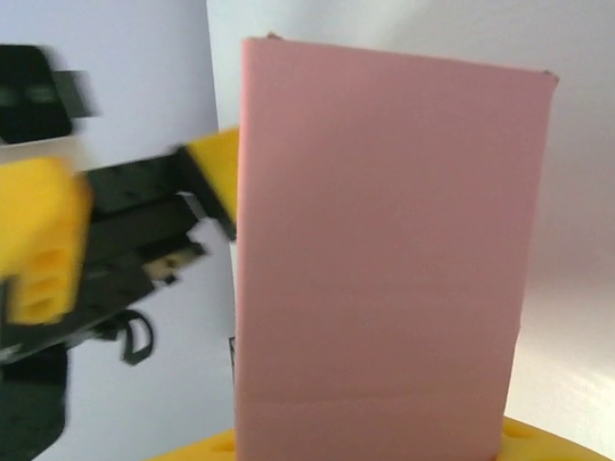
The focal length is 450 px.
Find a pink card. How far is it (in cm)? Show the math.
Pixel: (391, 167)
Edges: (238, 291), (521, 303)
Size in the image = √((521 - 238)² + (303 - 291)²) = 283 px
Real size ≈ 4.0 cm
Depth = focal length · real size / size in the image = 450 · 4.0 / 283 = 6.4 cm
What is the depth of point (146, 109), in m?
0.554
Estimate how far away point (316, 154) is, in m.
0.057
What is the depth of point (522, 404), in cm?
17.1
